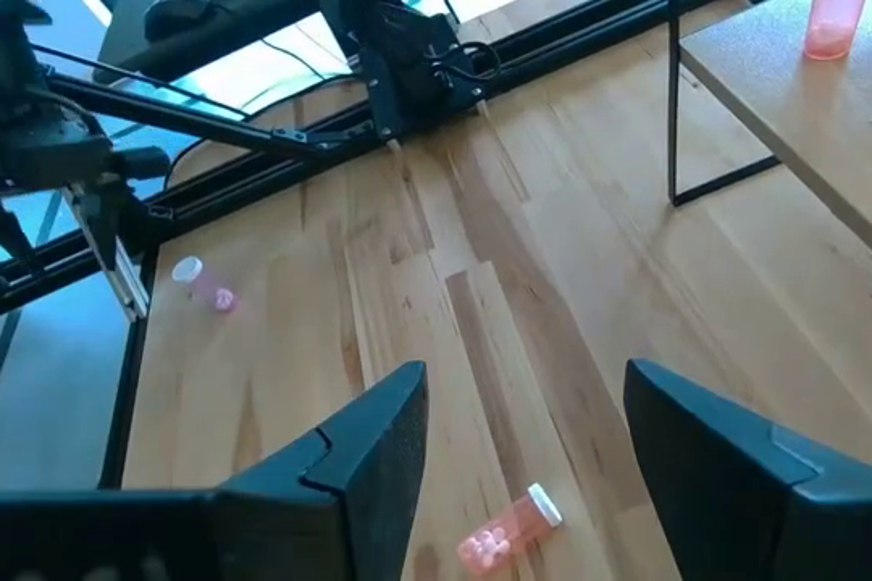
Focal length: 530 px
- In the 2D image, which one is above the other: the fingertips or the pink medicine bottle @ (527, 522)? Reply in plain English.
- In the 2D image, the fingertips are above the pink medicine bottle @ (527, 522).
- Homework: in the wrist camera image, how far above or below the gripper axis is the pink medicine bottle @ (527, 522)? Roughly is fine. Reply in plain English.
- Target offset 8 inches down.
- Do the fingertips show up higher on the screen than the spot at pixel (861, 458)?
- Yes.
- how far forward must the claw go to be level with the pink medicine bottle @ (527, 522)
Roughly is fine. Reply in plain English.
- Close to 6 inches.
